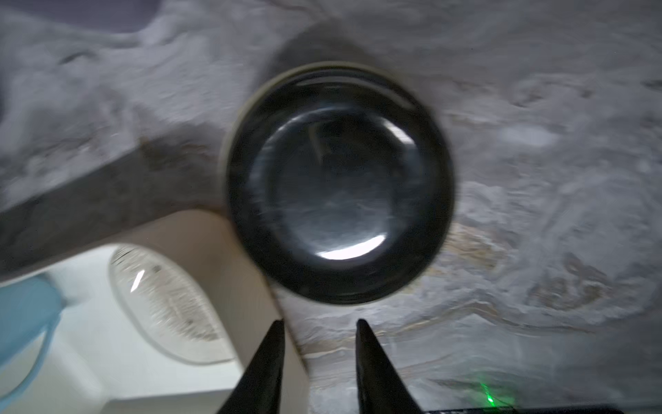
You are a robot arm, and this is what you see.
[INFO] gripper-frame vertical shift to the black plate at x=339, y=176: up by 2.8 cm
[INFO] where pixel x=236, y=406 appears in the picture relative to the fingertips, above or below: below
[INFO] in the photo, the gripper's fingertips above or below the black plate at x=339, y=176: below
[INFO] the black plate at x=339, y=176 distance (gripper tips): 10.0 cm
